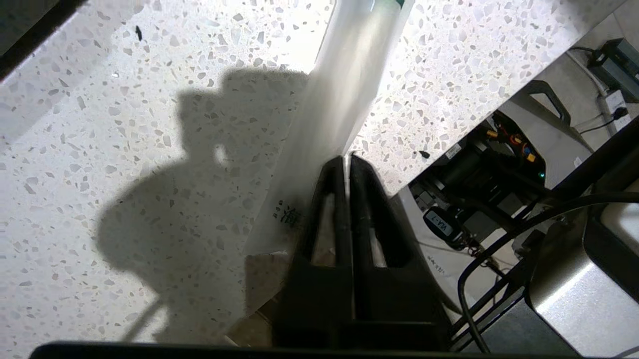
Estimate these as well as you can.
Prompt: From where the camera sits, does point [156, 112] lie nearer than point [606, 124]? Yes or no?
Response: Yes

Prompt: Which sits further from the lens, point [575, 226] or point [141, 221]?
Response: Point [575, 226]

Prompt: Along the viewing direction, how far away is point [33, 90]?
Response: 0.145 meters

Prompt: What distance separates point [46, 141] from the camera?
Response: 0.151 meters

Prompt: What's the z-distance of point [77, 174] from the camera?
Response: 0.156 meters

